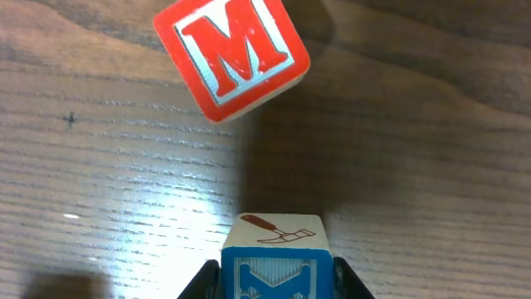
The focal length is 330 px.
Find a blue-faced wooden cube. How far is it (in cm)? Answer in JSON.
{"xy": [277, 258], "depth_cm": 8.5}
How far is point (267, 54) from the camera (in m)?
0.08
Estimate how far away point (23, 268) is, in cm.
12.6
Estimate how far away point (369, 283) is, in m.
0.12
